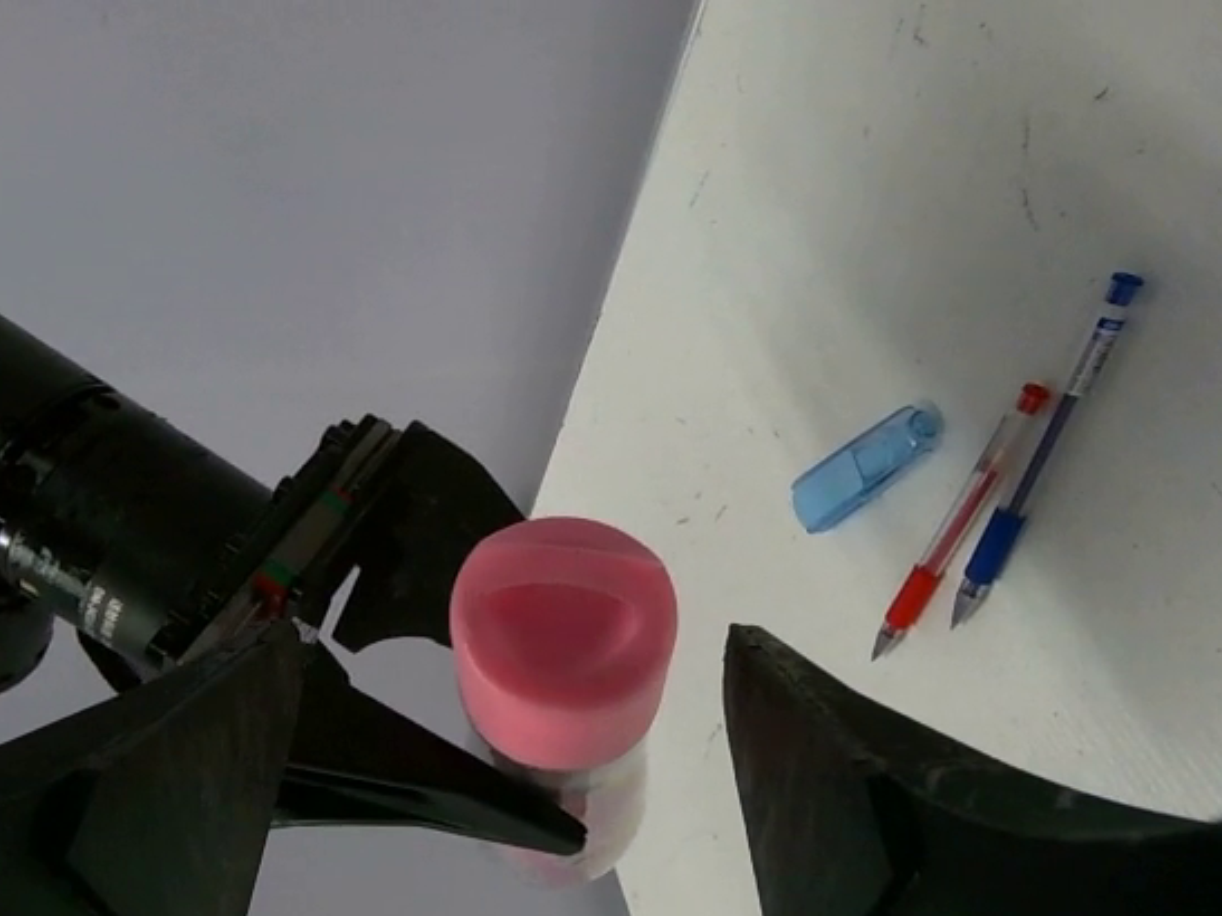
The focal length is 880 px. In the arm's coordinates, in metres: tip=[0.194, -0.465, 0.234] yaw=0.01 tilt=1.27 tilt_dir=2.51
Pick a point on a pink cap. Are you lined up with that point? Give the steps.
Pink cap: pixel (564, 635)
Where the gripper would land, going straight down: (528, 640)
Offset right in the picture ≈ 0.001 m
Offset up in the picture ≈ 0.000 m
Picture right, in the arm's axes = (cos(yaw), sin(yaw)) = (cos(0.01), sin(0.01)) = (1.000, 0.010)
Picture up, in the arm's axes = (-sin(yaw), cos(yaw)) = (-0.010, 1.000)
Move = offset right · picture right + offset up · picture up = 0.001 · (1.000, 0.010) + 0.000 · (-0.010, 1.000) = (0.001, 0.000) m
Target = tip + move = (0.194, -0.465) + (0.001, 0.000) = (0.195, -0.465) m
Length of the move = √(0.001² + 0.000²) = 0.001 m
Lined up (within 0.02 m)? 0.001 < 0.02, so yes
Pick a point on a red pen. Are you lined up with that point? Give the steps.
Red pen: pixel (966, 510)
Where the gripper would land, going straight down: (528, 640)
Offset right in the picture ≈ -0.109 m (measured parallel to the ground, though from here the point appears right of the landing spot)
Offset up in the picture ≈ -0.021 m (measured parallel to the ground, though from here the point appears above the landing spot)
Picture right, in the arm's axes = (cos(yaw), sin(yaw)) = (cos(0.01), sin(0.01)) = (1.000, 0.010)
Picture up, in the arm's axes = (-sin(yaw), cos(yaw)) = (-0.010, 1.000)
Move = offset right · picture right + offset up · picture up = -0.109 · (1.000, 0.010) + (-0.021) · (-0.010, 1.000) = (-0.109, -0.022) m
Target = tip + move = (0.194, -0.465) + (-0.109, -0.022) = (0.085, -0.487) m
Length of the move = √((-0.109)² + (-0.022)²) = 0.111 m
Lined up (within 0.02 m)? 0.111 ≥ 0.02, so no
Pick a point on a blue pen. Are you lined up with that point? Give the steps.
Blue pen: pixel (1048, 445)
Where the gripper would land, going straight down: (528, 640)
Offset right in the picture ≈ -0.078 m (measured parallel to the ground, though from here the point appears right of the landing spot)
Offset up in the picture ≈ 0.009 m
Picture right, in the arm's axes = (cos(yaw), sin(yaw)) = (cos(0.01), sin(0.01)) = (1.000, 0.010)
Picture up, in the arm's axes = (-sin(yaw), cos(yaw)) = (-0.010, 1.000)
Move = offset right · picture right + offset up · picture up = -0.078 · (1.000, 0.010) + 0.009 · (-0.010, 1.000) = (-0.078, 0.008) m
Target = tip + move = (0.194, -0.465) + (-0.078, 0.008) = (0.116, -0.457) m
Length of the move = √((-0.078)² + 0.008²) = 0.078 m
Lined up (within 0.02 m)? 0.078 ≥ 0.02, so no
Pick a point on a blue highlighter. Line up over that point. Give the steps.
Blue highlighter: pixel (863, 463)
Where the gripper would land, going straight down: (528, 640)
Offset right in the picture ≈ -0.156 m (measured parallel to the ground, though from here the point appears right of the landing spot)
Offset up in the picture ≈ -0.010 m (measured parallel to the ground, though from here the point appears above the landing spot)
Picture right, in the arm's axes = (cos(yaw), sin(yaw)) = (cos(0.01), sin(0.01)) = (1.000, 0.010)
Picture up, in the arm's axes = (-sin(yaw), cos(yaw)) = (-0.010, 1.000)
Move = offset right · picture right + offset up · picture up = -0.156 · (1.000, 0.010) + (-0.010) · (-0.010, 1.000) = (-0.156, -0.012) m
Target = tip + move = (0.194, -0.465) + (-0.156, -0.012) = (0.038, -0.477) m
Length of the move = √((-0.156)² + (-0.012)²) = 0.156 m
Lined up before the move (within 0.02 m)? 0.156 ≥ 0.02, so no
